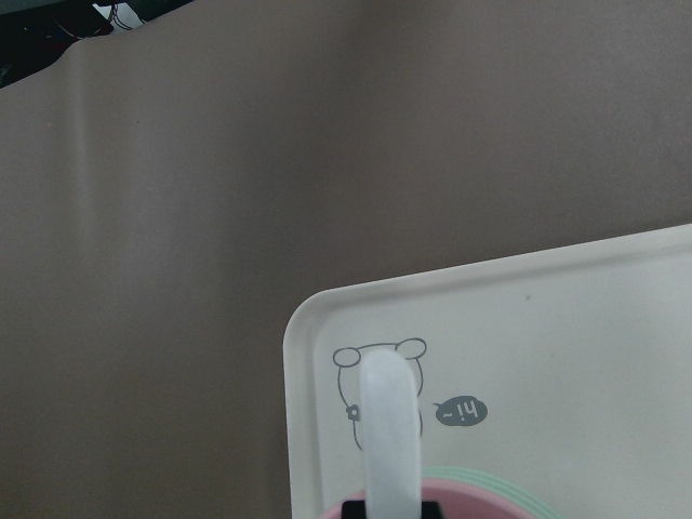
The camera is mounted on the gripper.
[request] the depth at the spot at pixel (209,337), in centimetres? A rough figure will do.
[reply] 36
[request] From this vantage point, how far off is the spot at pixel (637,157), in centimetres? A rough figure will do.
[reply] 28
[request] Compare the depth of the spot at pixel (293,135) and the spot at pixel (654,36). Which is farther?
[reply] spot at pixel (293,135)
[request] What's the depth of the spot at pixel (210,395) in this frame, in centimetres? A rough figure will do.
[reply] 34
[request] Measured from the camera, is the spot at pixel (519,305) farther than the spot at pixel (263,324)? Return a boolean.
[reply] False
